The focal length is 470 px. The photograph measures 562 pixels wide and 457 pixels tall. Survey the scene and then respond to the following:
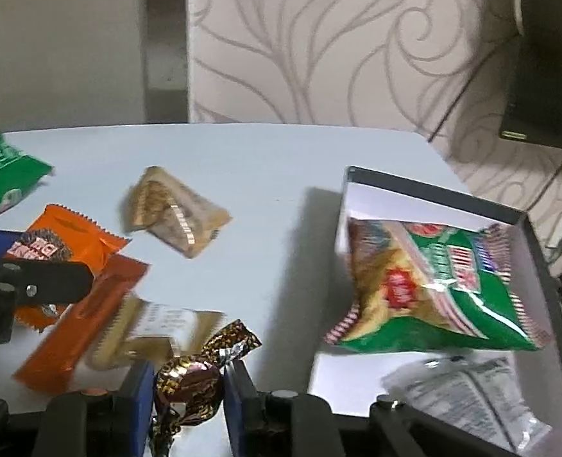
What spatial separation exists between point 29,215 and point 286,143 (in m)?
0.27

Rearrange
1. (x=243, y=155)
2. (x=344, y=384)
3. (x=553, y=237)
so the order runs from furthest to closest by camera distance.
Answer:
(x=553, y=237), (x=243, y=155), (x=344, y=384)

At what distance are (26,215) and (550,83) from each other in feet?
2.25

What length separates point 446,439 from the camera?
0.255ft

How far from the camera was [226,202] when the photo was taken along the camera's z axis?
412 mm

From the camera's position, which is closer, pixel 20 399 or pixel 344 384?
pixel 20 399

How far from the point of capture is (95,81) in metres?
0.55

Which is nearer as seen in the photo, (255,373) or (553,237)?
(255,373)

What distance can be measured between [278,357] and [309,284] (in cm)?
7.0

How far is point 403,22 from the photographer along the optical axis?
0.61m

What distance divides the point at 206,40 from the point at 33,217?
13.80 inches

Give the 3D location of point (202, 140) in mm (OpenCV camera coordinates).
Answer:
(-82, -94, 501)

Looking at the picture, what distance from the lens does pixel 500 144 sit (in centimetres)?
74.4

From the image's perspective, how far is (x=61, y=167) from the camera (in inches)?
17.08

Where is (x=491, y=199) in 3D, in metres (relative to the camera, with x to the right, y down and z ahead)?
(0.385, -0.056, 0.813)

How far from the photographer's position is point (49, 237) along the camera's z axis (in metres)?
0.20

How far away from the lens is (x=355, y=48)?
62.9 centimetres

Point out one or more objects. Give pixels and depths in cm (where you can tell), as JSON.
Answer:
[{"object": "clear biscuit pack", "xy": [154, 336]}, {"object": "tan pastry", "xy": [174, 213], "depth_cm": 34.2}, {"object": "orange bar", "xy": [88, 326], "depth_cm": 26.8}, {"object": "green-and-red bag", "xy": [434, 287], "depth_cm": 25.9}, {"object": "silver sachet", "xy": [466, 402], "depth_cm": 23.8}, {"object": "foil-wrapped candy", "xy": [190, 386], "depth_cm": 12.8}]
